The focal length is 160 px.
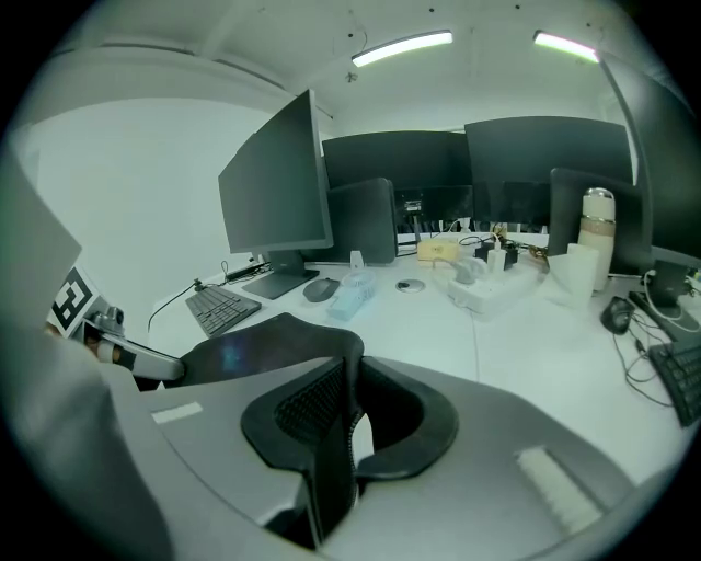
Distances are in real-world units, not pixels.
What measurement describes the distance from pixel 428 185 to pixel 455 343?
0.594m

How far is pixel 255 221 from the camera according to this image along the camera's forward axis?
40.6 cm

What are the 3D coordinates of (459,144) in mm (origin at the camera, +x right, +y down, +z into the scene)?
(423, -528, 476)

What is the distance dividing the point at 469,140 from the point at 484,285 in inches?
21.39

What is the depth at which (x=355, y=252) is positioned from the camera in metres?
0.503

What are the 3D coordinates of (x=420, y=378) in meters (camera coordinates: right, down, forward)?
(0.035, 0.053, 0.075)

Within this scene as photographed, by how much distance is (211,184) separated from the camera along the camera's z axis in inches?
40.26

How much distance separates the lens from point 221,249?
115.4 cm

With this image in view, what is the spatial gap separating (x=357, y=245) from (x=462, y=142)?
0.610 meters

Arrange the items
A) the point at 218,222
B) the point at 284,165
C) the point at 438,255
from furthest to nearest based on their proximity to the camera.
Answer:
the point at 218,222 > the point at 438,255 > the point at 284,165

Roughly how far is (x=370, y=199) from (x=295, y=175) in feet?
0.689

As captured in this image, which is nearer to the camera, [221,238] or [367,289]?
[367,289]

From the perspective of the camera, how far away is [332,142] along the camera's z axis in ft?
1.632

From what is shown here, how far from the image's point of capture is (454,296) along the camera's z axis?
27.2cm

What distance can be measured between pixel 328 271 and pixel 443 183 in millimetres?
555

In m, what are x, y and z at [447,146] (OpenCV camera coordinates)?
(0.367, -0.509, 0.485)

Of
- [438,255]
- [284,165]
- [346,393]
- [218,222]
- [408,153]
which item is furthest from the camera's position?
[218,222]

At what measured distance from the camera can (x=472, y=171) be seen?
1.452 feet

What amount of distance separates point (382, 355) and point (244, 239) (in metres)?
0.530

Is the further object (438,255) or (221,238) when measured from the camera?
(221,238)

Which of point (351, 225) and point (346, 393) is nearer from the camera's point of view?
point (346, 393)

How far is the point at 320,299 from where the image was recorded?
0.348m

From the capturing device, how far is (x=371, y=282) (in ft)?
1.078
